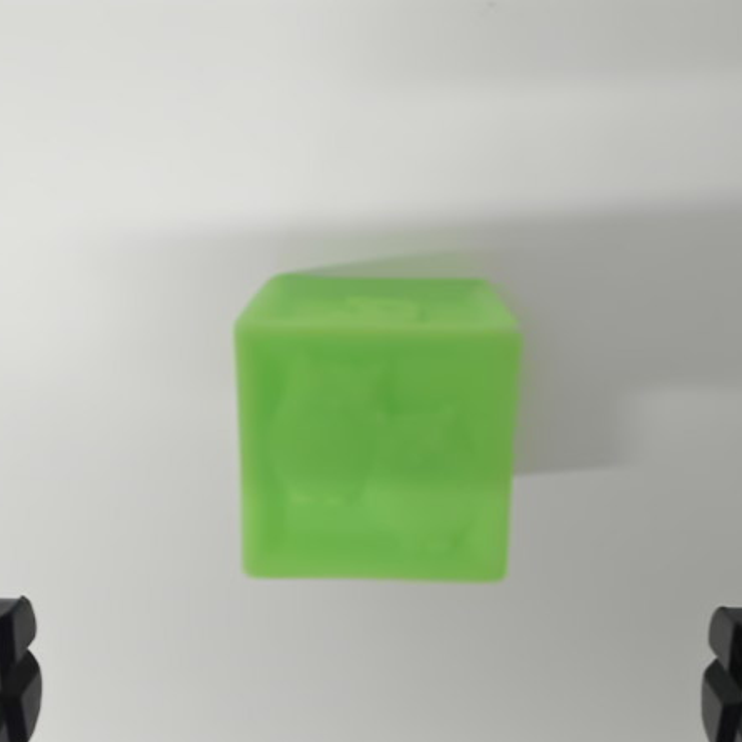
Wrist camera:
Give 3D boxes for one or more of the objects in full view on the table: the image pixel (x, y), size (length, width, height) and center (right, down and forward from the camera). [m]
- green cube: [377, 416], [0.054, 0.052, 0.053], [0.002, 0.009, 0.188] m

